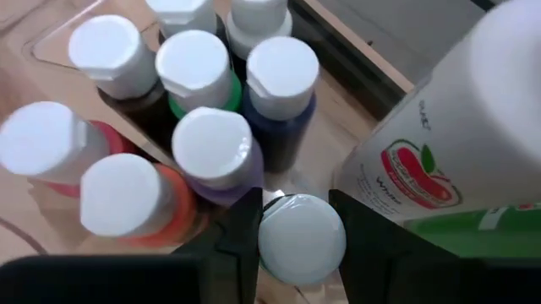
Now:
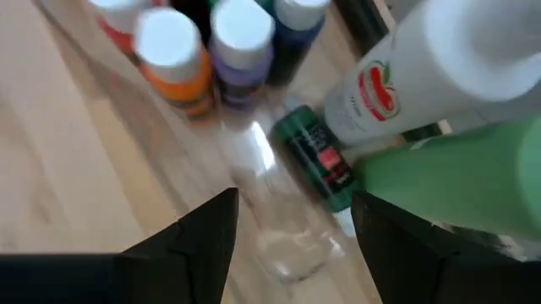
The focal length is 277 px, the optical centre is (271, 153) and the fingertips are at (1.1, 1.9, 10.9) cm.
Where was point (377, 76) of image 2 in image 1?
[412, 160]
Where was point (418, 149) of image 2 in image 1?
[494, 229]
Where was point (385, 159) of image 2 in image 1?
[444, 235]
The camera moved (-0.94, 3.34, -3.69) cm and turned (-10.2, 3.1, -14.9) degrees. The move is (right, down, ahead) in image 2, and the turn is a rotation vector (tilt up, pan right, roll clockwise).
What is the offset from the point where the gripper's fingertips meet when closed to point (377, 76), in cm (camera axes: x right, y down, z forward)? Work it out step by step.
Same point in image 1: (412, 160)
Lens distortion: small
With the camera's turn undone = (412, 160) rotated by (10.2, -3.1, 14.9) degrees = (394, 145)
Shift in y = 145 - 76 = 69 px
Pixels from centre = 145 - 153 = -8 px
Depth = (focal length · move down - pixels from centre · move ahead) / shift = (277 · 3.34 - (-8) · (-3.69)) / 69 = (925.18 - 29.52) / 69 = 895.66 / 69 = 13.0 cm
Right of the camera = (x - centre x) · depth / focal length = (377 - 271) · 13.0 / 277 = 5.0 cm
Down from the camera = (y - centre y) · depth / focal length = (76 - 153) · 13.0 / 277 = -3.6 cm
From the fingertips = (right, down, depth) - fingertips = (5.0, -3.6, 13.0) - (1.1, 1.9, 10.9) = (3.9, -5.5, 2.1) cm
Would closing now pinch that exact spot? no
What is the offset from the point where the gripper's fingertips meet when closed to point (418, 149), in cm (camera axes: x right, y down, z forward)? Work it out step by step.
Same point in image 1: (494, 229)
Lens distortion: small
With the camera's turn undone = (494, 229) rotated by (10.2, -3.1, 14.9) degrees = (443, 224)
Shift in y = 224 - 149 = 75 px
Pixels from centre = 224 - 153 = 71 px
Depth = (focal length · move down - pixels from centre · move ahead) / shift = (277 · 3.34 - 71 · (-3.69)) / 75 = (925.18 - (-261.99)) / 75 = 1187.17 / 75 = 15.8 cm
Right of the camera = (x - centre x) · depth / focal length = (418 - 271) · 15.8 / 277 = 8.4 cm
Down from the camera = (y - centre y) · depth / focal length = (149 - 153) · 15.8 / 277 = -0.2 cm
From the fingertips = (right, down, depth) - fingertips = (8.4, -0.2, 15.8) - (1.1, 1.9, 10.9) = (7.3, -2.1, 4.9) cm
Would closing now pinch that exact spot? no
